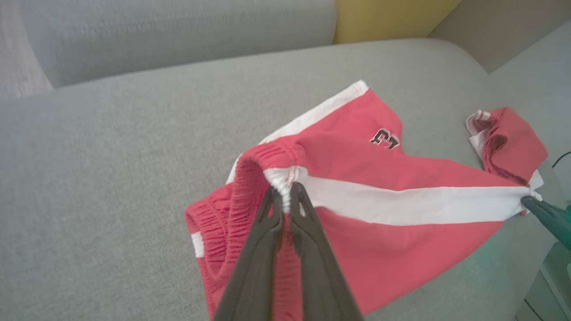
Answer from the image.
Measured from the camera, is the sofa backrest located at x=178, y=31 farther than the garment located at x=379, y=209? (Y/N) Y
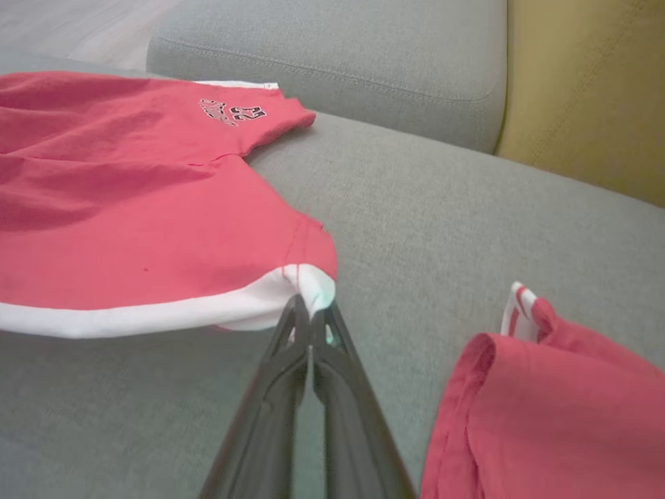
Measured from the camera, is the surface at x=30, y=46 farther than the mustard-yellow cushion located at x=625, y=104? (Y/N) Y
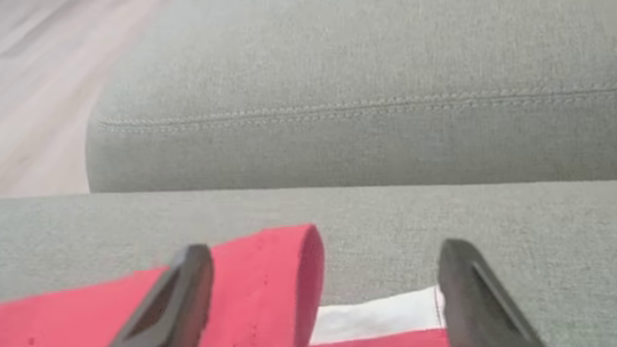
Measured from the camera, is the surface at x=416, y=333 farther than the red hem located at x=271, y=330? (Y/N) Y
